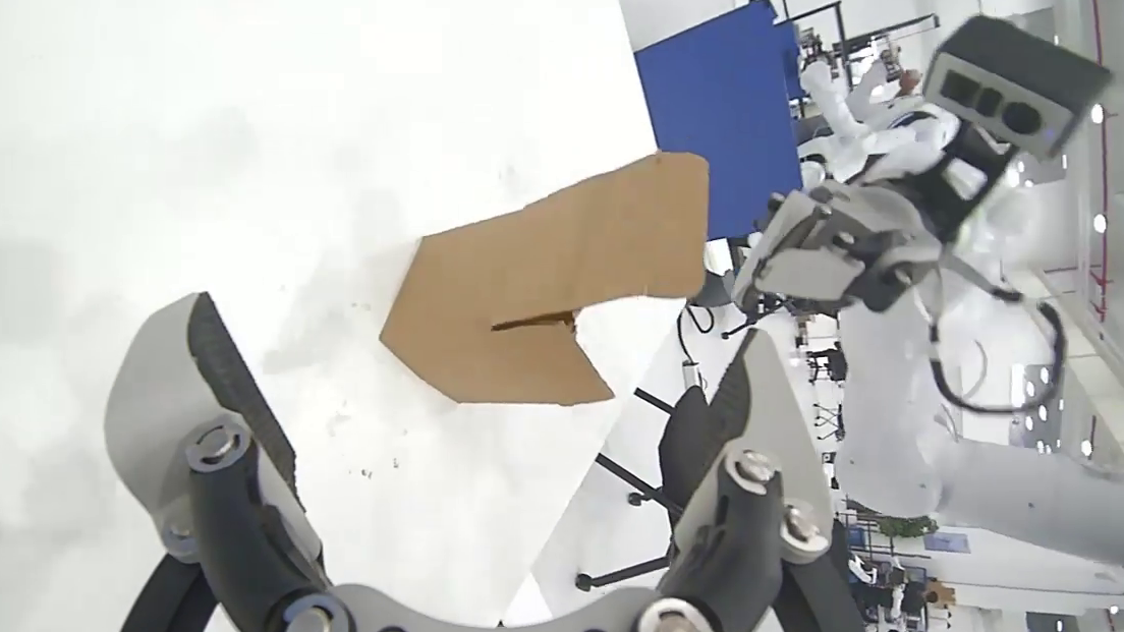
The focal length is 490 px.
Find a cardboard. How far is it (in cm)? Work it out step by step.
Position in the image: (482, 318)
Opposite edges: (527, 205), (597, 400)
Span in the image = √((597 - 527)² + (400 - 205)²) = 207 px
True span ≈ 10.7 cm
Distance from the camera = focal length · true span / span in the image = 490 · 10.7 / 207 = 25.3 cm
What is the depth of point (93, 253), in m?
0.18
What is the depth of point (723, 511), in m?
0.08
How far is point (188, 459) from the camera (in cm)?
7.3
